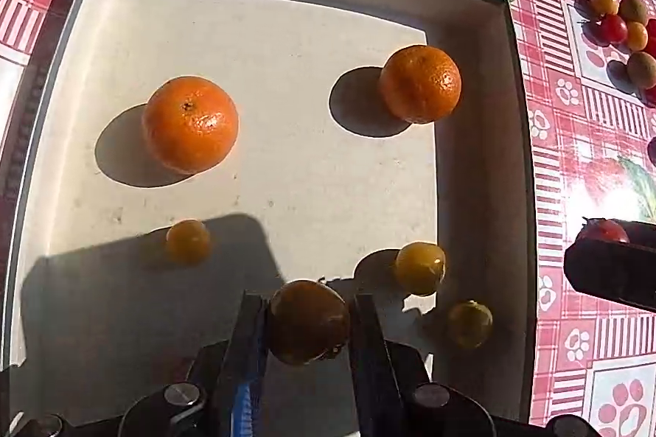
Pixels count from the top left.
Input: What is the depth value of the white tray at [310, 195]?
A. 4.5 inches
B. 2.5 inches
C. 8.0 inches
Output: C
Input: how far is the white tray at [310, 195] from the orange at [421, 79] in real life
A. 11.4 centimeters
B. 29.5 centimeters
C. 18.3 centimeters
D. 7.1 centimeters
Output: D
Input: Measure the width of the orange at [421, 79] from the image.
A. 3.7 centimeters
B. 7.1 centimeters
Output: A
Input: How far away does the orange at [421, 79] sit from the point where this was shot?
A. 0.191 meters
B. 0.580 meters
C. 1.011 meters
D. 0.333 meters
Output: A
